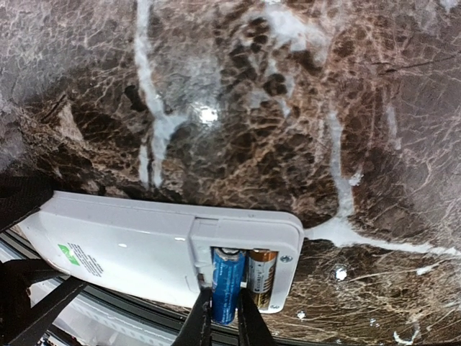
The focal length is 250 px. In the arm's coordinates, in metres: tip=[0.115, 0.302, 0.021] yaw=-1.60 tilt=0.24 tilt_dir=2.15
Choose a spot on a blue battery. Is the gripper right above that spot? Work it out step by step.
Blue battery: pixel (227, 259)
Going straight down, the gripper lands at: (224, 298)
Offset right in the picture ≈ 0.001 m
Offset up in the picture ≈ 0.031 m
Picture right, in the arm's axes = (cos(yaw), sin(yaw)) = (cos(-1.60), sin(-1.60)) = (-0.029, -1.000)
Picture up, in the arm's axes = (-sin(yaw), cos(yaw)) = (1.000, -0.029)
Move = offset right × picture right + offset up × picture up = 0.001 × (-0.029, -1.000) + 0.031 × (1.000, -0.029) = (0.031, -0.002) m
New position = tip + move = (0.115, 0.302) + (0.031, -0.002) = (0.146, 0.300) m
Length of the move = √(0.031² + (-0.002)²) = 0.031 m
Lined up (within 0.02 m)? 0.031 ≥ 0.02, so no
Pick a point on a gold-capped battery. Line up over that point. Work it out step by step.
Gold-capped battery: pixel (261, 259)
Going straight down, the gripper lands at: (224, 298)
Offset right in the picture ≈ 0.012 m
Offset up in the picture ≈ 0.031 m
Picture right, in the arm's axes = (cos(yaw), sin(yaw)) = (cos(-1.60), sin(-1.60)) = (-0.029, -1.000)
Picture up, in the arm's axes = (-sin(yaw), cos(yaw)) = (1.000, -0.029)
Move = offset right × picture right + offset up × picture up = 0.012 × (-0.029, -1.000) + 0.031 × (1.000, -0.029) = (0.031, -0.013) m
New position = tip + move = (0.115, 0.302) + (0.031, -0.013) = (0.146, 0.289) m
Length of the move = √(0.031² + (-0.013)²) = 0.034 m
Lined up already (within 0.02 m)? 0.034 ≥ 0.02, so no
